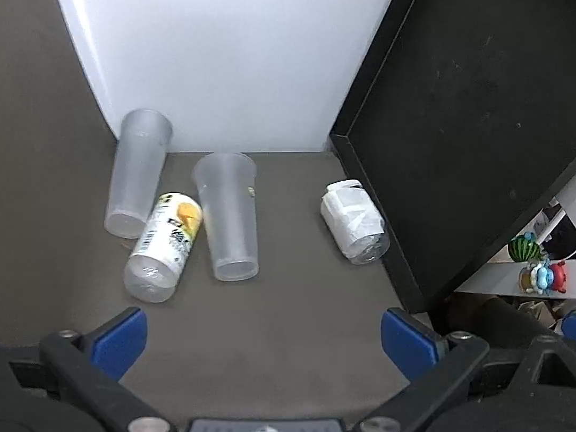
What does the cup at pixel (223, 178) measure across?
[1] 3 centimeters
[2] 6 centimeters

2

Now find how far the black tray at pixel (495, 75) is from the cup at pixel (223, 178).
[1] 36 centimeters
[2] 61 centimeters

1

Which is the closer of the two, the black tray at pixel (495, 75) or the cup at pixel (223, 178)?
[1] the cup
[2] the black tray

2

